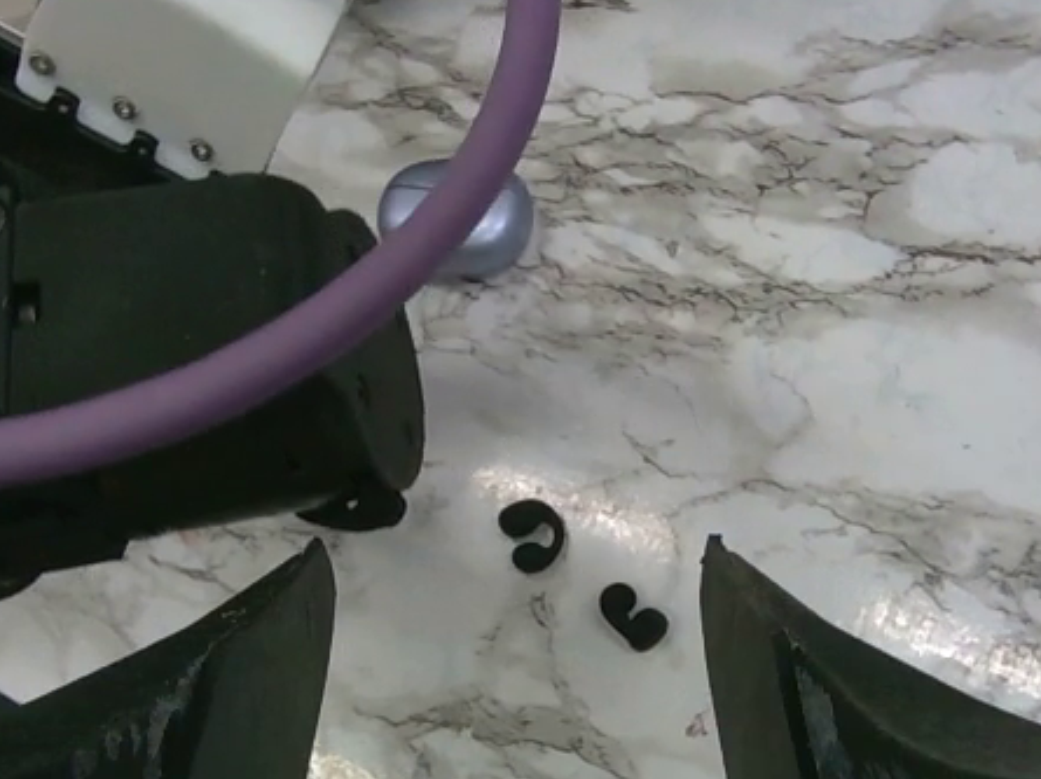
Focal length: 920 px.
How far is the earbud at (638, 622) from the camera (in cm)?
31.9
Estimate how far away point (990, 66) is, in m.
0.358
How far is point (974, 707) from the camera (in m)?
0.087
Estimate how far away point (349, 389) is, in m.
0.155
